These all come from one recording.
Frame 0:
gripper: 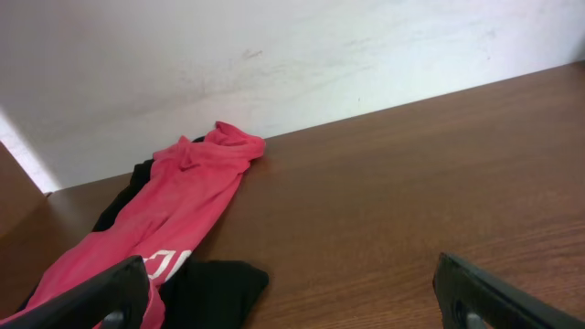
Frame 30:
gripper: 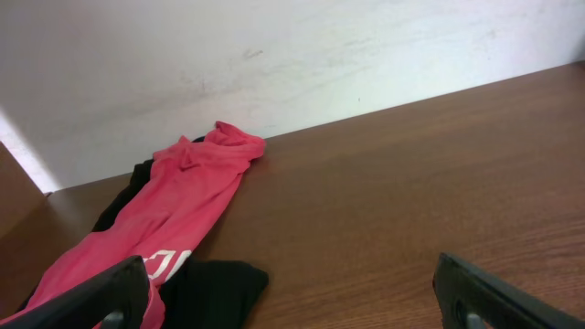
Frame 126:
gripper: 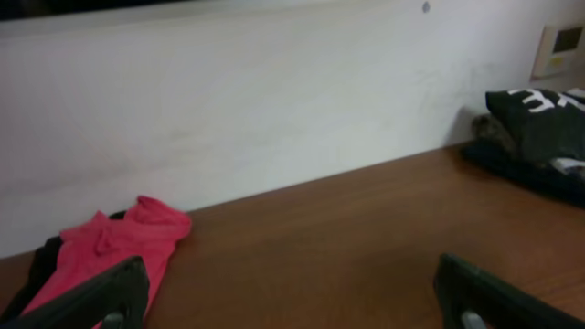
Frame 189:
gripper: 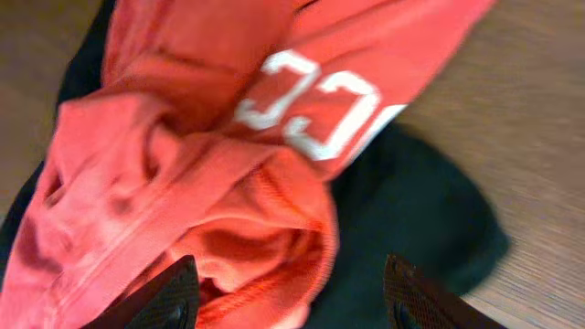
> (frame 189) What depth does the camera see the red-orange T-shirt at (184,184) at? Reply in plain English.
I'd say 143 mm.
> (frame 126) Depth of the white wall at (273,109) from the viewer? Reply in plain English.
Looks like 589 mm.
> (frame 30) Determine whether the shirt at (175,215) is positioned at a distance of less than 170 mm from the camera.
no
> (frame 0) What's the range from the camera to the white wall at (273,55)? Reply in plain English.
I'd estimate 556 mm.
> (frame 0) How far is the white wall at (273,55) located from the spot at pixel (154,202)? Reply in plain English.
That's roughly 335 mm.
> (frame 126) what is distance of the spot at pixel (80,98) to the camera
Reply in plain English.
I'd estimate 489 mm.
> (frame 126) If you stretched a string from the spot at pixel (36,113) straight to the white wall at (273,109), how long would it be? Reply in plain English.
It comes to 399 mm.
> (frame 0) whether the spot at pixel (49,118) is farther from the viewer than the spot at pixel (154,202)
yes
